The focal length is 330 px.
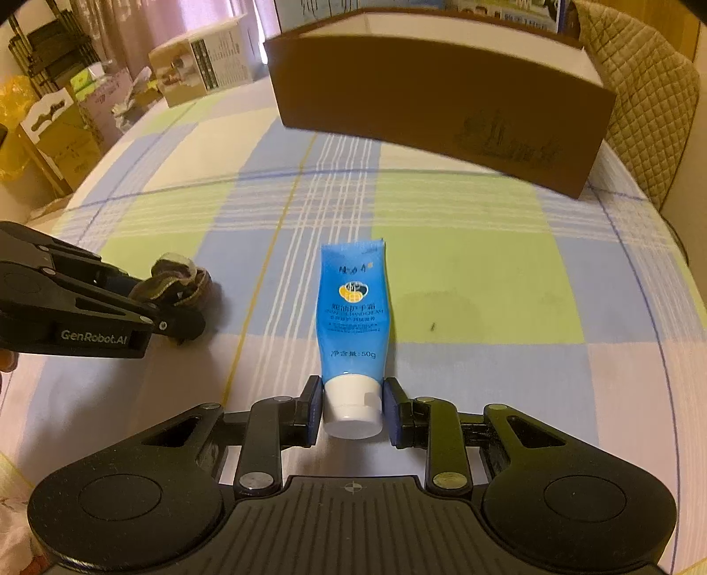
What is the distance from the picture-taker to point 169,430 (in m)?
0.07

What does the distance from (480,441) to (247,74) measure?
64.7cm

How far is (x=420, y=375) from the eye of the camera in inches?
7.18

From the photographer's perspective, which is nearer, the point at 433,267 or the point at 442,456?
the point at 442,456

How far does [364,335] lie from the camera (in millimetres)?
155

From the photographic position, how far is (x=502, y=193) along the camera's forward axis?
0.857 feet

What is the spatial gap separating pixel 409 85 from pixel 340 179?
0.11m

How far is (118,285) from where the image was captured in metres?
0.17

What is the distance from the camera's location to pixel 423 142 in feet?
0.97

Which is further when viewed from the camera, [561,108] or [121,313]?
[561,108]

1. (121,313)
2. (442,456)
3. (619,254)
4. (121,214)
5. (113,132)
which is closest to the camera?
(442,456)

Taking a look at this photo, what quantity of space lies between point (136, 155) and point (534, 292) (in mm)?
559

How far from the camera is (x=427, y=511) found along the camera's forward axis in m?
0.05

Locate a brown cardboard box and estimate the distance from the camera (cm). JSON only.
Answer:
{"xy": [442, 111], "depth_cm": 25.5}

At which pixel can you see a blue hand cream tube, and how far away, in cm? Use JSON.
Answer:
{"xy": [352, 310], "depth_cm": 16.6}

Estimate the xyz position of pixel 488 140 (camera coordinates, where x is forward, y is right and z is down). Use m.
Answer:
(0.256, 0.123, -0.149)

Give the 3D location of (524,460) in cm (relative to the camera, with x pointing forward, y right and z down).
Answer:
(5.9, 3.7, 3.4)

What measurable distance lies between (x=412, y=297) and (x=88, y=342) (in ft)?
0.60

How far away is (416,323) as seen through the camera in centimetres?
20.1
